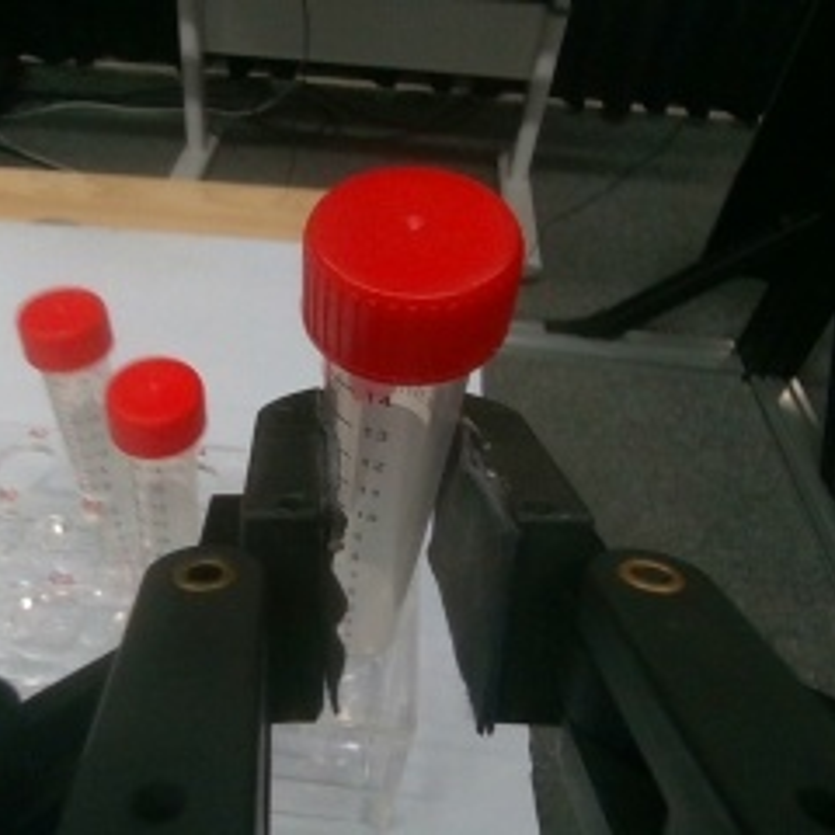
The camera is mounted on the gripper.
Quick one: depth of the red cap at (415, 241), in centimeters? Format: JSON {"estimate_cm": 5.7}
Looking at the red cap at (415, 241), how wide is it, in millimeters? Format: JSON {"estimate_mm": 16}
